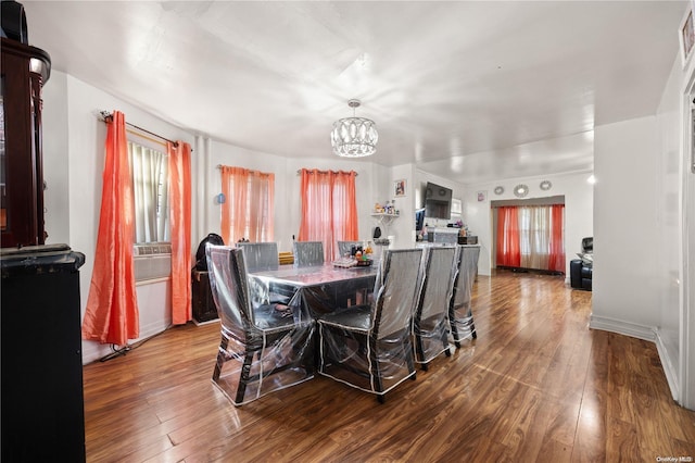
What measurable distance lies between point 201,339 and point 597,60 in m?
4.14

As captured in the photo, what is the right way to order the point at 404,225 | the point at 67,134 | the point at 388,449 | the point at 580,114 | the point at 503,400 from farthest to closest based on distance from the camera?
the point at 404,225
the point at 580,114
the point at 67,134
the point at 503,400
the point at 388,449

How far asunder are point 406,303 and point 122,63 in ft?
8.93

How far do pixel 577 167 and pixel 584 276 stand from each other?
222cm

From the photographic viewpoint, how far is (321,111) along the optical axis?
2963 millimetres

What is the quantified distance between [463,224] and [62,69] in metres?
7.81

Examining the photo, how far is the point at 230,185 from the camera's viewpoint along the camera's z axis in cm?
405

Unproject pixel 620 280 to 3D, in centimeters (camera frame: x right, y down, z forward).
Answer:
(305, 55, 321)

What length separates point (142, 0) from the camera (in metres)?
1.54

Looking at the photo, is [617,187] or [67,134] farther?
[617,187]

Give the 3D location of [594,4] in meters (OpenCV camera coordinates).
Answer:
(1.34, -1.23, 1.56)

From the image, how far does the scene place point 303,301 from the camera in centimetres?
208

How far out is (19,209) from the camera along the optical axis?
89 cm

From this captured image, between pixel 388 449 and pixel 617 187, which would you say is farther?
pixel 617 187

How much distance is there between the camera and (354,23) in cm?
170

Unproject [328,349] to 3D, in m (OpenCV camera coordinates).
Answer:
(-0.15, 0.91, 2.22)

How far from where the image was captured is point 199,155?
3752 millimetres

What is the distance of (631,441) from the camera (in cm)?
150

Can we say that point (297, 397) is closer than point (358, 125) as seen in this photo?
Yes

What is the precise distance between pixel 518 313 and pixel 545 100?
8.75 feet

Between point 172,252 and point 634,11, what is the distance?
4239mm

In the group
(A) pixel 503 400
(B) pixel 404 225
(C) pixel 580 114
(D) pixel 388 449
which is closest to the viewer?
(D) pixel 388 449

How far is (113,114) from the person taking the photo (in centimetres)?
258
